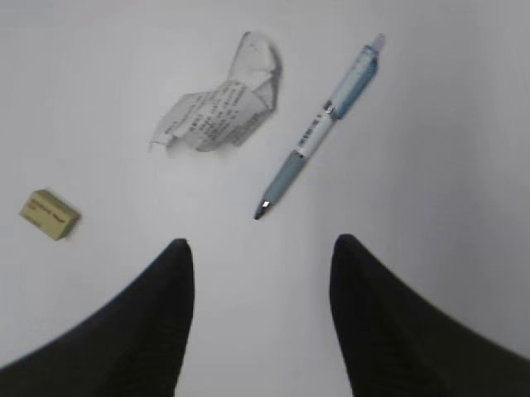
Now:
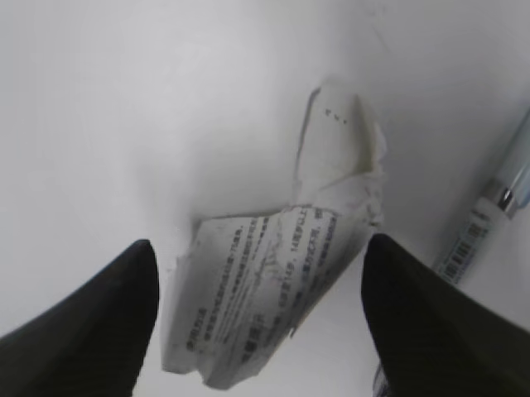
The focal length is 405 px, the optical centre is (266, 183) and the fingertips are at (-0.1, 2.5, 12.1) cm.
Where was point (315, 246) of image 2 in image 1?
[232, 95]
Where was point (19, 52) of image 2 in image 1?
out of view
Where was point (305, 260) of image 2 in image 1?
[226, 100]
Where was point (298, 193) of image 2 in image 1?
[230, 77]
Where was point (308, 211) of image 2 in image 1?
[232, 82]
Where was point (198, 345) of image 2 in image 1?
[170, 132]
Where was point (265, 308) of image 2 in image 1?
[203, 113]
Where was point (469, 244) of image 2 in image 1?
[311, 129]
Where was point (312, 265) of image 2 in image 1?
[230, 102]
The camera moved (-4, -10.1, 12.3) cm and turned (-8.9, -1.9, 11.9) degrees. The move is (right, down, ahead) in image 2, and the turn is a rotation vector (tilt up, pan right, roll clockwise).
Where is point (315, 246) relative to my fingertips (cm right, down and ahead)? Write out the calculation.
Match in image 1: (232, 95)
Lens distortion: small
Corrected for the turn = (232, 95) rotated by (8.9, 1.9, -11.9) degrees = (219, 35)
Shift in y = 35 − 246 = -211 px
Pixels from centre = 35 − 183 = -148 px
Depth = (focal length × move down − pixels from centre × move ahead) / shift = (405 × (-10.1) − (-148) × 12.3) / (-211) = (-4090.5 − (-1820.4)) / (-211) = -2270.1 / (-211) = 10.8 cm
Right of the camera = (x − centre x) × depth / focal length = (315 − 266) × 10.8 / 405 = 1.3 cm
Down from the camera = (y − centre y) × depth / focal length = (246 − 183) × 10.8 / 405 = 1.7 cm
From the fingertips = (right, down, depth) − fingertips = (1.3, 1.7, 10.8) − (-0.1, 2.5, 12.1) = (1.4, -0.8, -1.3) cm
Would the fingertips close on that exact spot? maybe
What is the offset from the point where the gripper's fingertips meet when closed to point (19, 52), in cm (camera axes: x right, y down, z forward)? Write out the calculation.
Match in image 1: out of view, so can't triangulate
Depth by eye ≈ 12.6 cm
Right of the camera = (x − centre x) × depth / focal length = (19 − 266) × 12.6 / 405 = -7.7 cm
Down from the camera = (y − centre y) × depth / focal length = (52 − 183) × 12.6 / 405 = -4.1 cm
From the fingertips = (right, down, depth) − fingertips = (-7.7, -4.1, 12.6) − (-0.1, 2.5, 12.1) = (-7.6, -6.6, 0.5) cm
Would the fingertips close on that exact spot? no
